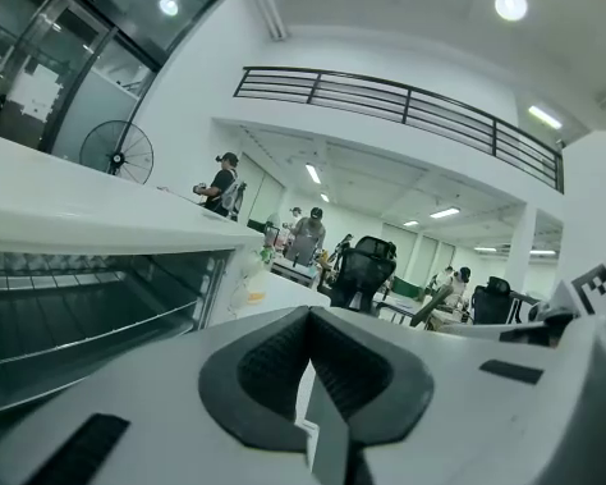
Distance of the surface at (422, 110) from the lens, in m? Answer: roughly 2.150 metres
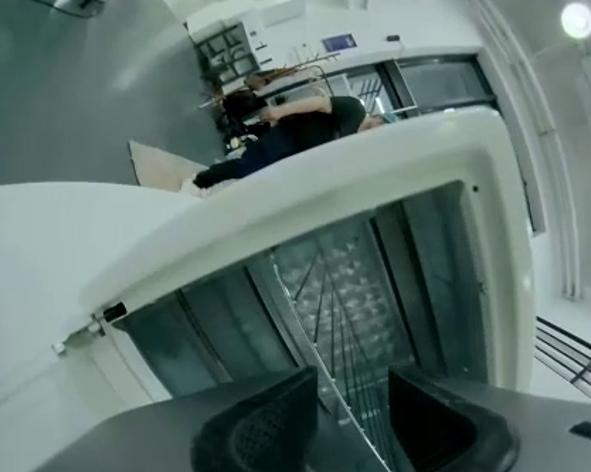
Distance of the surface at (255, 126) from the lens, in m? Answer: roughly 2.813 metres
